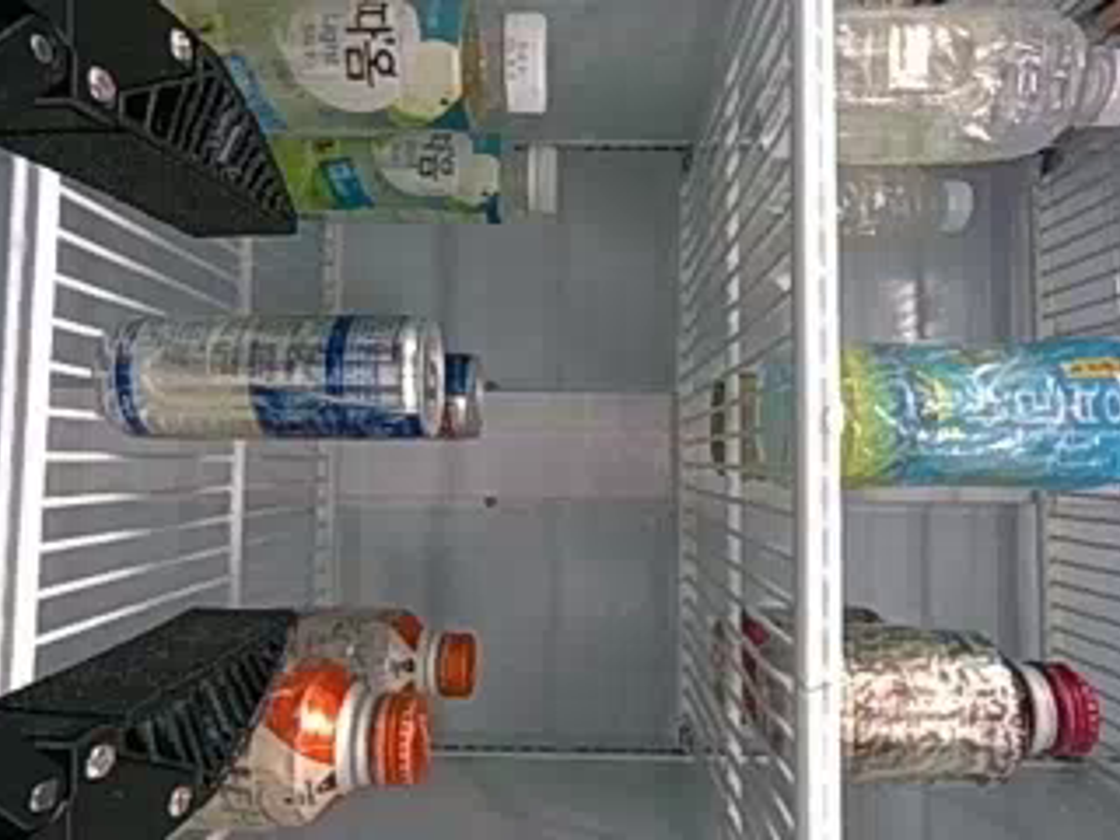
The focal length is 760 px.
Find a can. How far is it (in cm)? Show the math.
Pixel: (288, 376)
Endpoints: (271, 316), (271, 435)
Span in pixels = 435 - 316 = 119 px
Actual span ~ 4.9 cm
Depth = focal length * actual span / span in pixels = 760 * 4.9 / 119 = 31.3 cm
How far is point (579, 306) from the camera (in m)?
0.609
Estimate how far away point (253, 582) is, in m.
0.526
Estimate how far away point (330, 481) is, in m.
0.593
